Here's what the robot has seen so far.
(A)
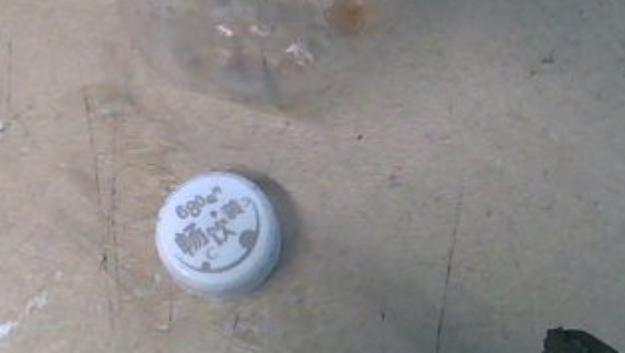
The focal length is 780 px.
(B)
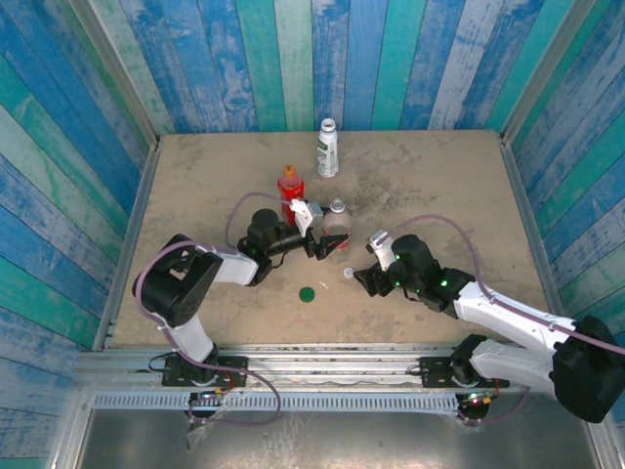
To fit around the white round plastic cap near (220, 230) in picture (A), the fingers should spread 0.030 m.
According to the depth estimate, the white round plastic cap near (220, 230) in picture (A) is 0.186 m from the camera.
